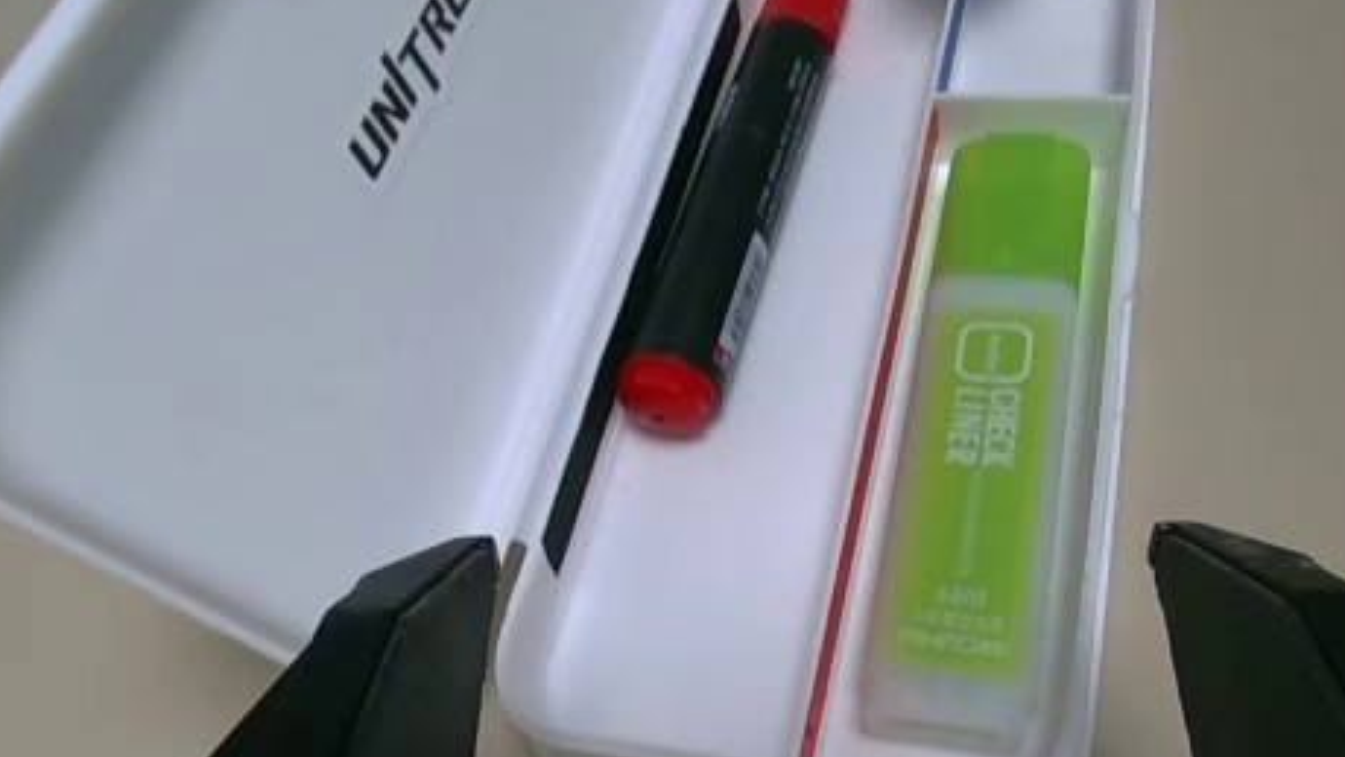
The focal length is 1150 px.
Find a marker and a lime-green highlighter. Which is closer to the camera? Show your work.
Marker: at (671, 390), depth ≈ 19.5 cm
Lime-green highlighter: at (963, 580), depth ≈ 16.8 cm
Compare the depths: 16.8 < 19.5
Answer: lime-green highlighter
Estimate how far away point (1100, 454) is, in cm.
18.5
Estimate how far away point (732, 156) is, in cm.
21.6
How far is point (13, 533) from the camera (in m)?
0.214
